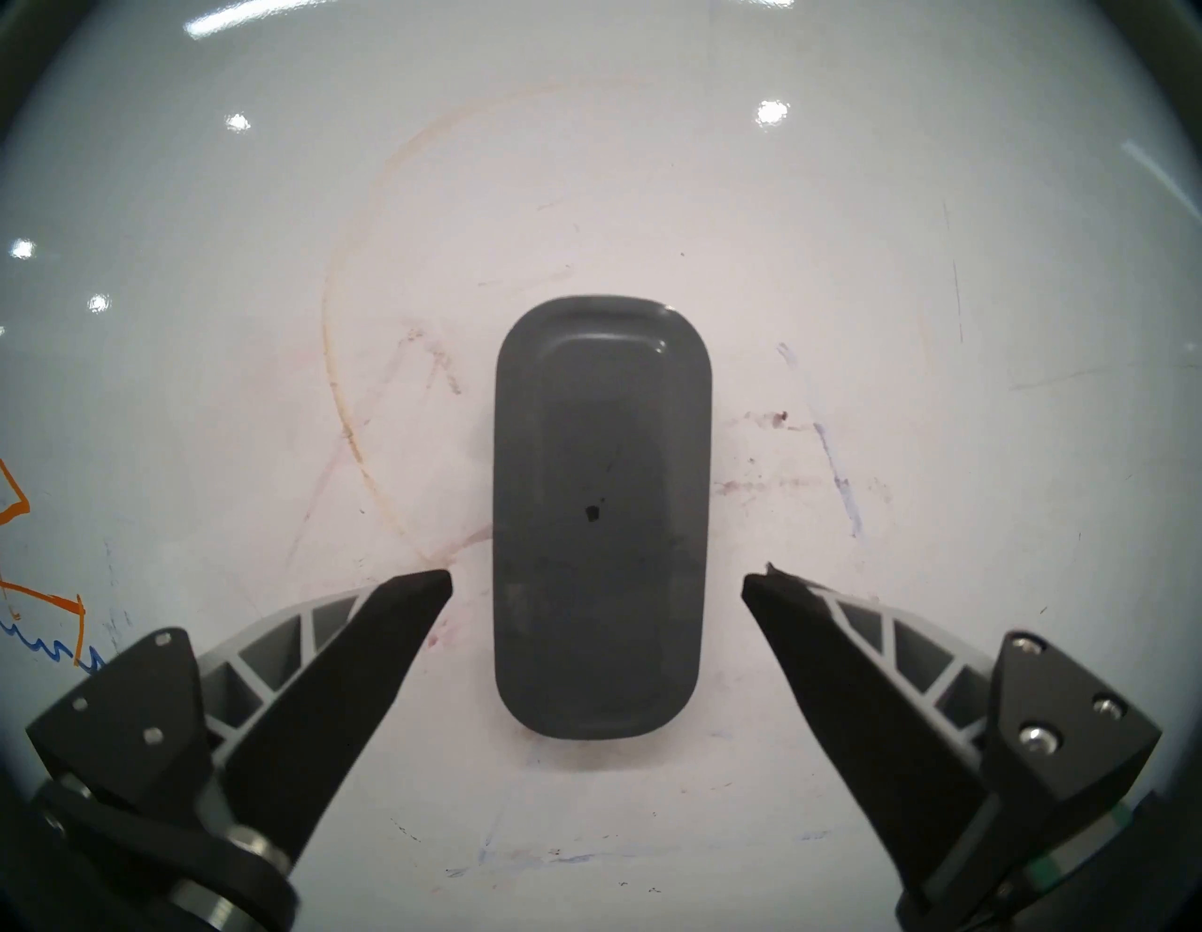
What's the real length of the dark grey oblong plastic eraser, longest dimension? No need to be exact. 12cm
